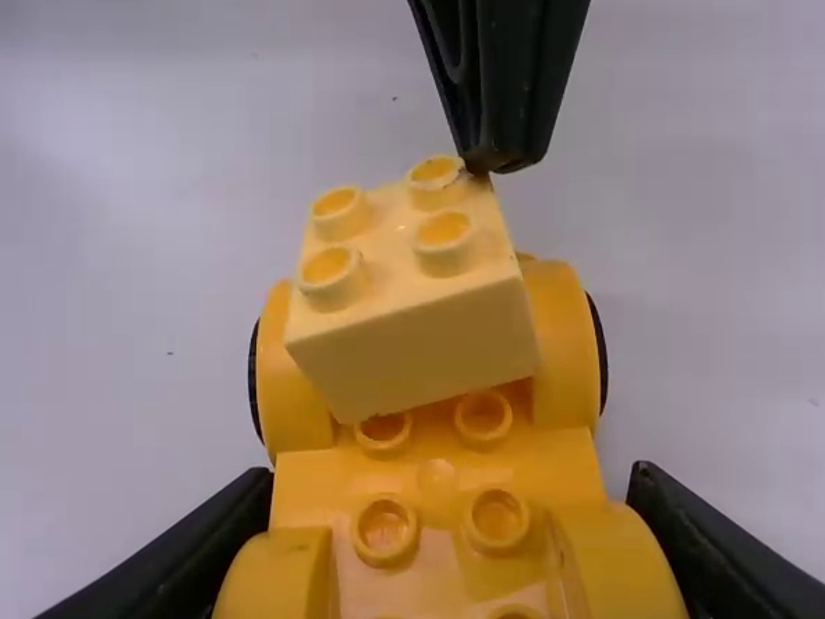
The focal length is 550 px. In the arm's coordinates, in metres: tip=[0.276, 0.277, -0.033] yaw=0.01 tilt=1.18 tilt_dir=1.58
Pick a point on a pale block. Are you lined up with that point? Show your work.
Pale block: at (415, 336)
Spot straight below the gripper: (451, 496)
Offset right in the picture ≈ -0.004 m
Offset up in the picture ≈ 0.009 m
Picture right, in the arm's axes = (cos(yaw), sin(yaw)) = (cos(0.01), sin(0.01)) = (1.000, 0.010)
Picture up, in the arm's axes = (-sin(yaw), cos(yaw)) = (-0.010, 1.000)
Move = offset right · picture right + offset up · picture up = -0.004 · (1.000, 0.010) + 0.009 · (-0.010, 1.000) = (-0.004, 0.009) m
Goal = tip + move = (0.276, 0.277) + (-0.004, 0.009) = (0.272, 0.286) m
Length of the move = √((-0.004)² + 0.009²) = 0.010 m
Lined up (within 0.02 m)? 0.010 < 0.02, so yes
